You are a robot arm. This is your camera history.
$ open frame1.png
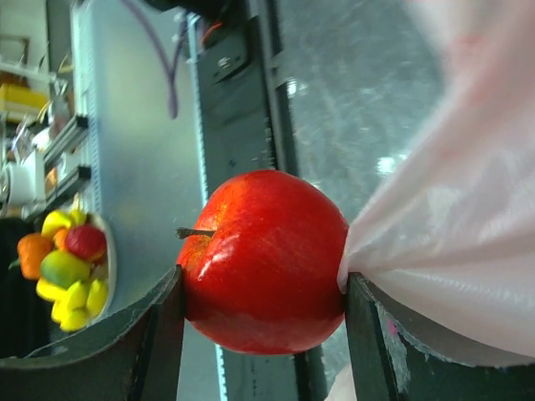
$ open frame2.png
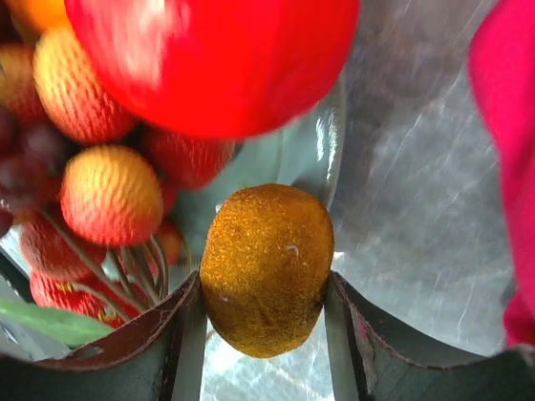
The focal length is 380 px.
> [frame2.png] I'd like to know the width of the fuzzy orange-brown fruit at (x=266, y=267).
45 millimetres
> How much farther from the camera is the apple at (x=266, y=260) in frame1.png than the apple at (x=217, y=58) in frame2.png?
40 millimetres
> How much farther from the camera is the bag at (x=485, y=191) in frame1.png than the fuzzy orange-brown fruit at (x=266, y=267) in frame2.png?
91 millimetres
